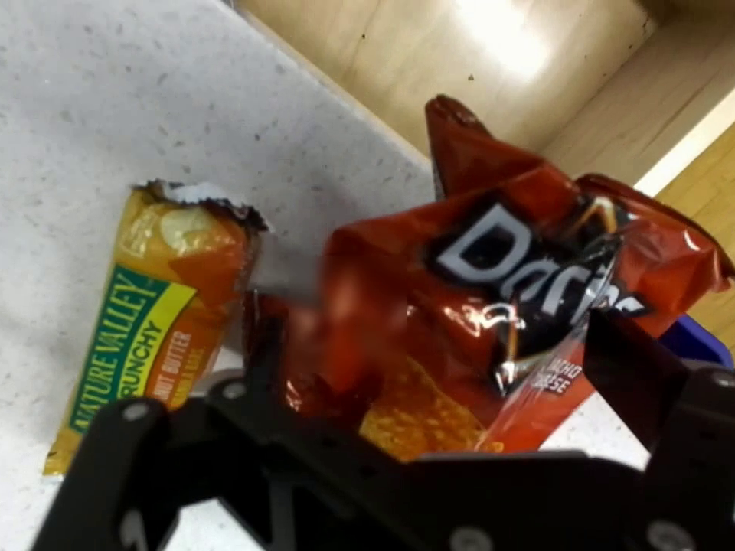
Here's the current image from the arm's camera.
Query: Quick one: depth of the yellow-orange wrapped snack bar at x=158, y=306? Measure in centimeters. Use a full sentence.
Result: The range from the camera to the yellow-orange wrapped snack bar at x=158, y=306 is 16.0 centimetres.
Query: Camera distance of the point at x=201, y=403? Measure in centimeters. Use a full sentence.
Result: The image puts the point at x=201, y=403 at a depth of 11.7 centimetres.
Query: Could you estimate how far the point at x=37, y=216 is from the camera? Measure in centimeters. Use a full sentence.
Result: The distance between the lens and the point at x=37, y=216 is 17.7 centimetres.
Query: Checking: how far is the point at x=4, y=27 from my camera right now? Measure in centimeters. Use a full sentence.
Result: The distance between the lens and the point at x=4, y=27 is 15.3 centimetres.
